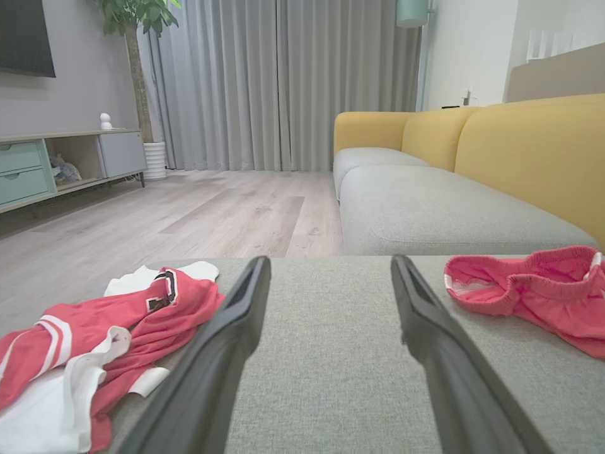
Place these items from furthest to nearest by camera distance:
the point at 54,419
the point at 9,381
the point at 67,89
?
the point at 67,89 → the point at 9,381 → the point at 54,419

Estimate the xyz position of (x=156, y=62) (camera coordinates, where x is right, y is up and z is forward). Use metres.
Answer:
(-1.605, 1.822, 3.560)

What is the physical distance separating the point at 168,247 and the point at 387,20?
3.268 metres

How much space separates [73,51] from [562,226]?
10.832 ft

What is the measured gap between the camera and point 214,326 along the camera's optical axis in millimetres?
77

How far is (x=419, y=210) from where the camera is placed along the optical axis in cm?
76.9

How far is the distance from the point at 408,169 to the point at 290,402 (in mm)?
1363

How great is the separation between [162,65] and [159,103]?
15.61 inches

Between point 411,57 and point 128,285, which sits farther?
point 411,57

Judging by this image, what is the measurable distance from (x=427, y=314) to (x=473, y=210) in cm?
78.8

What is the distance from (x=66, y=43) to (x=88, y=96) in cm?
39.3

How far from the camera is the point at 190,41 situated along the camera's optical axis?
348.0 cm

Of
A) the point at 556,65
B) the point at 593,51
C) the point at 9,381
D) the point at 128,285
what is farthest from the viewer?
the point at 556,65

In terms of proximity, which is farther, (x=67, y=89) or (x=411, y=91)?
(x=411, y=91)

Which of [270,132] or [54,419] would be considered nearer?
[54,419]

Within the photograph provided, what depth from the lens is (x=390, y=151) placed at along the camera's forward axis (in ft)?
7.715

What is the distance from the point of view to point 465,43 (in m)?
2.172

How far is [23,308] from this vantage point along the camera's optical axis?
104.7 centimetres

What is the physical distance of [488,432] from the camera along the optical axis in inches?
1.96

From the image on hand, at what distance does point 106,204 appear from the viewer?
2.295 meters

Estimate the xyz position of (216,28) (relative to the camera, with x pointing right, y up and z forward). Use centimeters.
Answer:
(-91.6, 213.2, 341.9)

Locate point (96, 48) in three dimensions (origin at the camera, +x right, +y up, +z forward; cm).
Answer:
(-174.4, 151.9, 274.2)

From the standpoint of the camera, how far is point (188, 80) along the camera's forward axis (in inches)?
141.52
